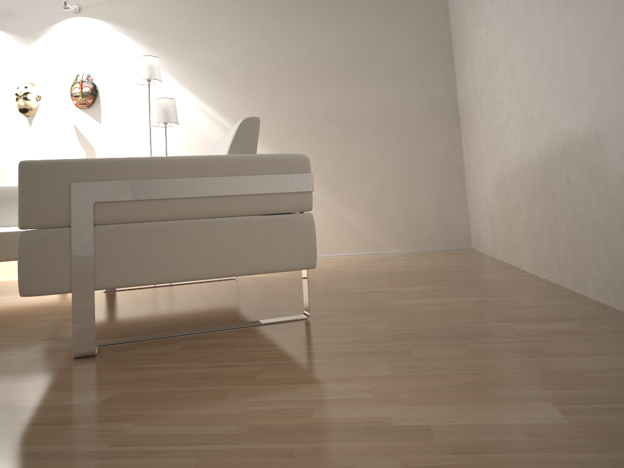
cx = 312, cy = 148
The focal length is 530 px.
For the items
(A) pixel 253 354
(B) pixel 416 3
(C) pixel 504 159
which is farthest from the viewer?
(B) pixel 416 3

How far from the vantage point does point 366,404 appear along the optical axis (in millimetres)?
1024

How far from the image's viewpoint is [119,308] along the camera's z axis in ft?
7.87

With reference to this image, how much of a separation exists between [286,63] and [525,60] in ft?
8.18

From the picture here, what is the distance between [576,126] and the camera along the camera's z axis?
195cm

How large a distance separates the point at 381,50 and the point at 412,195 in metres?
1.26

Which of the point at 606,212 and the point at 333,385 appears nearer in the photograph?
the point at 333,385

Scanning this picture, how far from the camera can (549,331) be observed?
1489 millimetres

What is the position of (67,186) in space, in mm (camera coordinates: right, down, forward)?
(-720, 111, 1571)

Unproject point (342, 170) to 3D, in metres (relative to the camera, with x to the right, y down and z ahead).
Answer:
(0.25, 0.19, 4.48)

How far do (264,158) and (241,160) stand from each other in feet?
0.26

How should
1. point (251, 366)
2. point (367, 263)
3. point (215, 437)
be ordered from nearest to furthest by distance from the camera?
point (215, 437), point (251, 366), point (367, 263)

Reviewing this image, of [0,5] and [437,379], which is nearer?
[437,379]

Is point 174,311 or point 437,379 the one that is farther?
point 174,311

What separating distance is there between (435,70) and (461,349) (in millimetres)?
3388

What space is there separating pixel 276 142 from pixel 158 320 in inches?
104

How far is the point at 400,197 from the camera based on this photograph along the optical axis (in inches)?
173

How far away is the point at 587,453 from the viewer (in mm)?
778

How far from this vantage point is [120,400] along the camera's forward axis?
1.14 metres

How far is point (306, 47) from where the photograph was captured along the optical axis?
4636 millimetres

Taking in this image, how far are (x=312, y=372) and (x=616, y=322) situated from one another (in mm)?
931

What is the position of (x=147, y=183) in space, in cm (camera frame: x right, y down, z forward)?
(-51, 11, 164)

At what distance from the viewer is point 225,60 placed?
15.5 feet
